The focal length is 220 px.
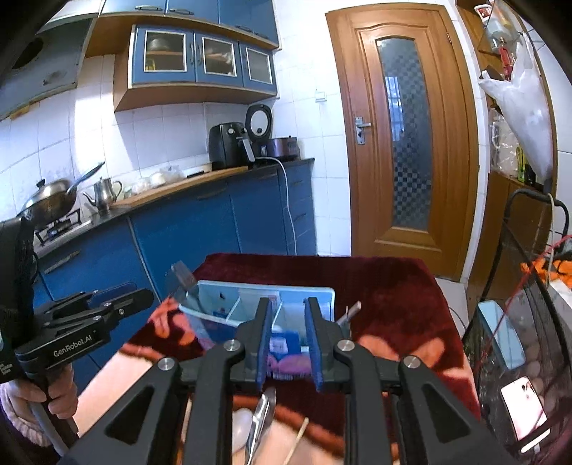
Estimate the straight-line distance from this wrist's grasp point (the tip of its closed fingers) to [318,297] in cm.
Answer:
13.1

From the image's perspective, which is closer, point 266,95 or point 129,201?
point 129,201

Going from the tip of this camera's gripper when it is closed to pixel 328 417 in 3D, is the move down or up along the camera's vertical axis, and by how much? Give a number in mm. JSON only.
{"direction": "down", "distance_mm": 157}

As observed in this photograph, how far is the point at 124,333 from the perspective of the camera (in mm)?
602

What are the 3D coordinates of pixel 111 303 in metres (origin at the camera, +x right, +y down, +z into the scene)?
(-0.139, 0.043, 0.128)

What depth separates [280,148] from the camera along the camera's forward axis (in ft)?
4.29

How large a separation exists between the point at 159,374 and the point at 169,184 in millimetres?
1078

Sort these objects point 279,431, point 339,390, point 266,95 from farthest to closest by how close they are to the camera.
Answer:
point 266,95 → point 279,431 → point 339,390

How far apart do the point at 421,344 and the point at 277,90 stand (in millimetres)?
1736

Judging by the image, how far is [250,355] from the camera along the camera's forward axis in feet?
0.24

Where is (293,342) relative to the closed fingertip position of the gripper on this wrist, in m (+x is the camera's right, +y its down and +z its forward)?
(0.006, 0.059, 0.079)

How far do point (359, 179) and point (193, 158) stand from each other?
3.577ft

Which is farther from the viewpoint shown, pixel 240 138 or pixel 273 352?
pixel 240 138

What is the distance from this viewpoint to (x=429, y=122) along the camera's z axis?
3.014ft

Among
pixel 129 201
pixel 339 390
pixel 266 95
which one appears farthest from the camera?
pixel 266 95

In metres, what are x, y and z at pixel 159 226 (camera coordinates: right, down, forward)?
(-0.454, -0.077, 0.691)

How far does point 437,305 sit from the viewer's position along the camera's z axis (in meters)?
0.31

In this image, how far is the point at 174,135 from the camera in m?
1.10

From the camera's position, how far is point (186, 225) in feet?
2.58

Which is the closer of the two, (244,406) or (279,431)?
(279,431)

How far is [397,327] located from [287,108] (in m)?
1.59

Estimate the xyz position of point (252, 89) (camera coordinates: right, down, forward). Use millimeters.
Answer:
(-223, -1033, 1140)

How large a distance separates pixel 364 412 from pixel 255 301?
246mm

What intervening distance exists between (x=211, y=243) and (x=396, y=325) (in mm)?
795

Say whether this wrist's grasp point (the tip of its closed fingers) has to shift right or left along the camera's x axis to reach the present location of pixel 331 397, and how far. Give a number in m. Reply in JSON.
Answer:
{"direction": "right", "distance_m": 0.053}

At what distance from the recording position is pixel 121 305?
0.14m

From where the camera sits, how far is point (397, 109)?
99.1cm
